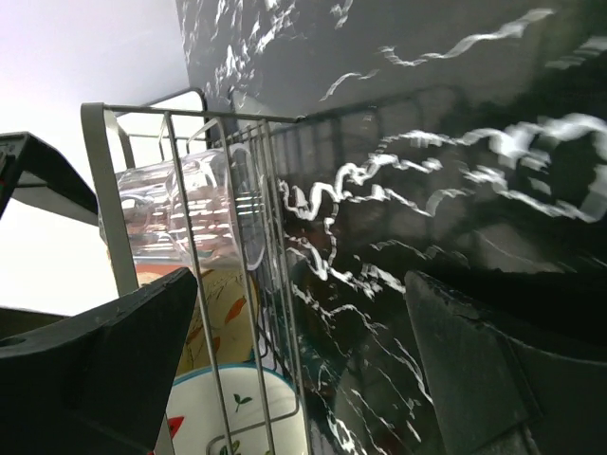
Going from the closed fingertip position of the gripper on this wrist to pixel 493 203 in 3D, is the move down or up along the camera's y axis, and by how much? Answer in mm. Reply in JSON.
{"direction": "up", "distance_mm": 28}

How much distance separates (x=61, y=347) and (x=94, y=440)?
25 millimetres

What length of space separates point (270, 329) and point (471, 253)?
321 millimetres

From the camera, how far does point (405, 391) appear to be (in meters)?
0.175

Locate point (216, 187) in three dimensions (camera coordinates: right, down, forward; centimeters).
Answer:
(-5.5, -2.8, 23.2)

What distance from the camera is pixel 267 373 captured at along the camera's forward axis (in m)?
0.268

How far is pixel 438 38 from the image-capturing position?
0.118 m

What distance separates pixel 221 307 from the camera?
0.328 m

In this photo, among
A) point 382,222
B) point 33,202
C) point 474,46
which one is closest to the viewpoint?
point 474,46

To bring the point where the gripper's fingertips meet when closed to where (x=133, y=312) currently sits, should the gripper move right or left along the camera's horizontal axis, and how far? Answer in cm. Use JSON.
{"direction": "left", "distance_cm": 4.4}

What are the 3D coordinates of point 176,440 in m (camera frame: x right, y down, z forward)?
(-0.084, 0.137, 0.239)

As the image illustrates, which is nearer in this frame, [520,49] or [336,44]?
[520,49]

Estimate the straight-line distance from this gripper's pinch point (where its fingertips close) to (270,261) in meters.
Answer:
0.211

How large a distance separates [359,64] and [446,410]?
138mm

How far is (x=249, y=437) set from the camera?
27.3cm

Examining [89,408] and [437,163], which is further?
[437,163]

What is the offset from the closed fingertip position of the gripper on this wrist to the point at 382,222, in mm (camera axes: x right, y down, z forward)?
(37, -23, 18)

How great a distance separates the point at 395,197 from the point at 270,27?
16.9 centimetres

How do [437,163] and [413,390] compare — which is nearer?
[437,163]

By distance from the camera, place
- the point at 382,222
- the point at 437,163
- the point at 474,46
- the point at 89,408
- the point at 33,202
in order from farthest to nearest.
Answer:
the point at 33,202 → the point at 382,222 → the point at 437,163 → the point at 474,46 → the point at 89,408

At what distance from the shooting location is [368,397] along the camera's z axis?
8.38 inches

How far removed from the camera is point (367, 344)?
202mm

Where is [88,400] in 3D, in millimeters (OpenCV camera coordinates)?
(-46, 36, 77)

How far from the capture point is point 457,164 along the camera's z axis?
120 millimetres

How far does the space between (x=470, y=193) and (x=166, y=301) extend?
104mm

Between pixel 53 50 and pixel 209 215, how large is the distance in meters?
0.583

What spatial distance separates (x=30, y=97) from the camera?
59.7cm
